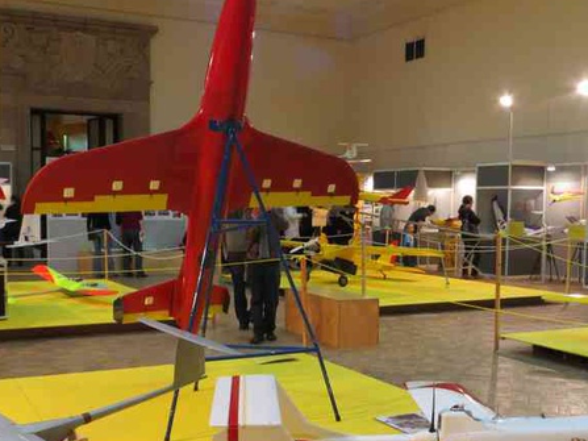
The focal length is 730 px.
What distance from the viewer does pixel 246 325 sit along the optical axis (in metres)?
8.98

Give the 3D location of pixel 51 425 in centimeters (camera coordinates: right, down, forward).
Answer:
(-113, 96, 334)

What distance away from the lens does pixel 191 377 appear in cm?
445

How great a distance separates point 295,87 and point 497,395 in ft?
55.1

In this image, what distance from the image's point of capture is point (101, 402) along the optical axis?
5.17 m

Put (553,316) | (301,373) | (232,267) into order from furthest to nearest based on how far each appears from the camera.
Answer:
(553,316) → (232,267) → (301,373)

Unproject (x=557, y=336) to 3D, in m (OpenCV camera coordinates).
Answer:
(2.83, 1.25, 7.80)

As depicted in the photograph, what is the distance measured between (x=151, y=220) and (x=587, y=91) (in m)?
9.87

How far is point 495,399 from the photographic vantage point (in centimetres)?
579

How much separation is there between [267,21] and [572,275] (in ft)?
37.6

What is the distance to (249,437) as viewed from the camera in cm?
274

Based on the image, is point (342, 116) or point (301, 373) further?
point (342, 116)

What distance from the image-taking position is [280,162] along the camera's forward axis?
17.8ft

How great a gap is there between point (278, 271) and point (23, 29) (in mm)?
13262

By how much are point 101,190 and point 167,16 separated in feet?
52.8

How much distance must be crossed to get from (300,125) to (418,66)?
12.8ft

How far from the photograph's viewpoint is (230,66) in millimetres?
4608

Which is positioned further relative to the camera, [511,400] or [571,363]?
[571,363]

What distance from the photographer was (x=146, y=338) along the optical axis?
8.33 meters

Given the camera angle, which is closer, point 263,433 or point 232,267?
point 263,433

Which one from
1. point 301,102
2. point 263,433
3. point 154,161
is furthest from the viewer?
point 301,102

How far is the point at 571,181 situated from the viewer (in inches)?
585

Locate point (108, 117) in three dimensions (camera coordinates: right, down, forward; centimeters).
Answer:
(-526, -289, 2088)
